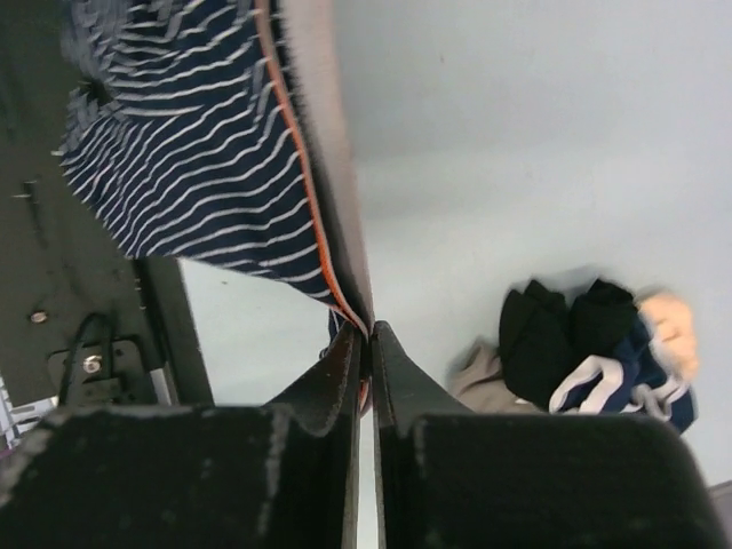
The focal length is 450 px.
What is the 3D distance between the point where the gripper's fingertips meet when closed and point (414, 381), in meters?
0.059

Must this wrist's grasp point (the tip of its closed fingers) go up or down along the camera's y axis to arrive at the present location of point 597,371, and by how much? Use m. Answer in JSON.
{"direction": "down", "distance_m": 0.061}

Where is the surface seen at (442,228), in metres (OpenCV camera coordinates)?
(0.064, -0.044, 0.402)

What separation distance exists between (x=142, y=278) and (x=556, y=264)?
0.373 m

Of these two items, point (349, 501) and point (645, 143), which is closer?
point (349, 501)

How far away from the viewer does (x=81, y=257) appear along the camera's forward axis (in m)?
0.350

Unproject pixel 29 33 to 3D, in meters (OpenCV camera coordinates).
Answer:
(-0.243, -0.173, 0.315)

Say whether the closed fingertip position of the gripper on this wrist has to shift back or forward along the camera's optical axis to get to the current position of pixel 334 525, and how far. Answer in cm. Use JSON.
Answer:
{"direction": "back", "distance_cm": 8.7}

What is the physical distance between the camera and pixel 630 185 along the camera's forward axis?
429 mm

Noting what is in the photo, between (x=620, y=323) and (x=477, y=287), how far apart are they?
124mm

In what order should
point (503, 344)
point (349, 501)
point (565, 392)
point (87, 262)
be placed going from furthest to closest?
point (503, 344) → point (565, 392) → point (87, 262) → point (349, 501)

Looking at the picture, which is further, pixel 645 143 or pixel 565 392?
pixel 645 143

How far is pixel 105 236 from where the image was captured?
1.151 ft

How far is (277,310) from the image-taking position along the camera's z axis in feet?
1.279

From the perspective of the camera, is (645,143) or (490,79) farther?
(645,143)

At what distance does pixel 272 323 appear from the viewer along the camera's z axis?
391 millimetres

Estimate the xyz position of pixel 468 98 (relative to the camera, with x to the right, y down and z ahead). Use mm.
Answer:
(84, -154, 384)

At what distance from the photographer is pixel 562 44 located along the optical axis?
39.0cm

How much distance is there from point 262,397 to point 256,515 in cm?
39.5

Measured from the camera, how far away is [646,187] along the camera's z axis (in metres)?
0.433

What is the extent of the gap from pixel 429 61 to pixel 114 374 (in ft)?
1.218

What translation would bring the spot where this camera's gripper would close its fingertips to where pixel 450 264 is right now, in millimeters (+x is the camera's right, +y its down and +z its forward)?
(73, -29, 261)

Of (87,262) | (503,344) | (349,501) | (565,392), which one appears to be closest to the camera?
(349,501)

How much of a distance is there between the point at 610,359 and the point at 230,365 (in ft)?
1.063

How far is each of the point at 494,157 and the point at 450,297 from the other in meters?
0.133

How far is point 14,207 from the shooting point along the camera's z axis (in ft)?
1.093

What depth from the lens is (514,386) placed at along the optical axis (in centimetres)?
39.8
